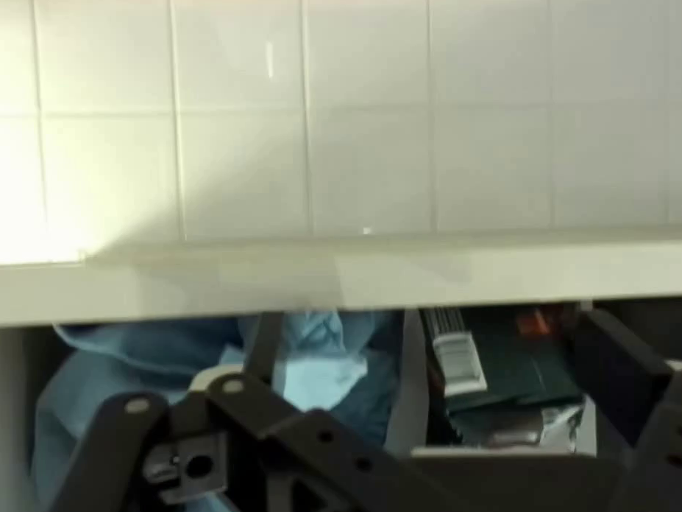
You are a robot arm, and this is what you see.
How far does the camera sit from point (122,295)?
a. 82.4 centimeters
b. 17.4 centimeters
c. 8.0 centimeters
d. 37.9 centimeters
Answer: b
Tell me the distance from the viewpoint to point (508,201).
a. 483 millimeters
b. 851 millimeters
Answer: a
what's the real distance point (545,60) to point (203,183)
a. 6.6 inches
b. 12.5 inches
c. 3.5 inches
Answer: b
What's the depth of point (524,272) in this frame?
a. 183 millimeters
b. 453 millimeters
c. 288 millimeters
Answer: a
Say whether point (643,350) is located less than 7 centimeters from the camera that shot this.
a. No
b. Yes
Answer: a
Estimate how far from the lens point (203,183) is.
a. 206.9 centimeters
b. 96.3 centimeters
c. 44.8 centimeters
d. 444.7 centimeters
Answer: c
